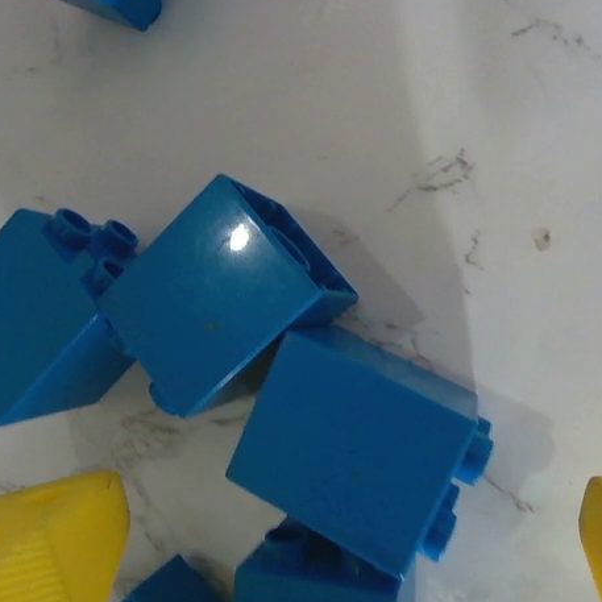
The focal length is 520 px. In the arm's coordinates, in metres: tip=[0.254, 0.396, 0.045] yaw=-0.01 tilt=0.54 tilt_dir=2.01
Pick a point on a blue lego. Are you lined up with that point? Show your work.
Blue lego: at (356, 441)
Where the gripper would land: (354, 502)
Error right in the image ≈ 0.000 m
Error up in the image ≈ 0.011 m
Image right, in the arm's axes = (cos(yaw), sin(yaw)) = (cos(-0.01), sin(-0.01)) = (1.000, -0.010)
Image up, in the arm's axes = (-sin(yaw), cos(yaw)) = (0.010, 1.000)
Move = error right · image right + error up · image up = 0.000 · (1.000, -0.010) + 0.011 · (0.010, 1.000) = (0.000, 0.011) m
New position = tip + move = (0.254, 0.396) + (0.000, 0.011) = (0.254, 0.407) m
Distance to move = √(0.000² + 0.011²) = 0.011 m
Lined up (within 0.02 m)? 0.011 < 0.02, so yes
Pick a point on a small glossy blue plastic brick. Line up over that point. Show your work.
Small glossy blue plastic brick: at (23, 331)
Where the gripper would land: (354, 502)
Error right in the image ≈ -0.073 m
Error up in the image ≈ 0.030 m
Image right, in the arm's axes = (cos(yaw), sin(yaw)) = (cos(-0.01), sin(-0.01)) = (1.000, -0.010)
Image up, in the arm's axes = (-sin(yaw), cos(yaw)) = (0.010, 1.000)
Move = error right · image right + error up · image up = -0.073 · (1.000, -0.010) + 0.030 · (0.010, 1.000) = (-0.073, 0.031) m
New position = tip + move = (0.254, 0.396) + (-0.073, 0.031) = (0.181, 0.427) m
Distance to move = √((-0.073)² + 0.031²) = 0.079 m
Lined up to begin with (within 0.02 m)? 0.079 ≥ 0.02, so no
